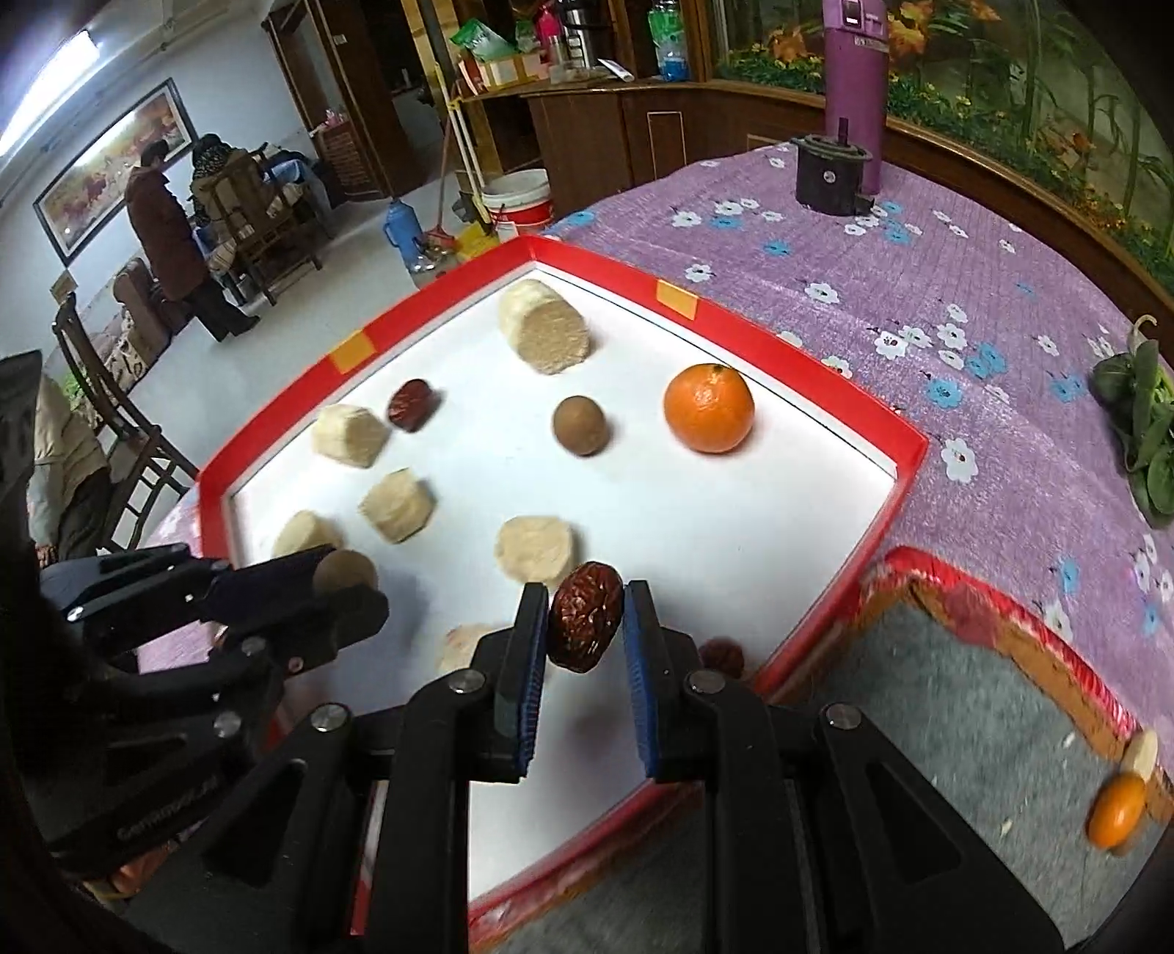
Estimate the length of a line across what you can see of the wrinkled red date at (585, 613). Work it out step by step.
Real size ≈ 3.0 cm
Opposite edges: (563, 669), (605, 564)
Size in the image = √((605 - 563)² + (669 - 564)²) = 113 px
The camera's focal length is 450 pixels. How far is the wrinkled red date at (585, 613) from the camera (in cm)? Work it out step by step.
Depth = focal length × real size / size in the image = 450 × 3.0 / 113 = 11.9 cm
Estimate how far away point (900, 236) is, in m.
0.258
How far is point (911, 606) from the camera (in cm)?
12.1
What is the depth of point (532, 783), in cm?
11.8
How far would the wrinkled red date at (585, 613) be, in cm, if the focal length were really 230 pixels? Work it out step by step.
Depth = focal length × real size / size in the image = 230 × 3.0 / 113 = 6.1 cm
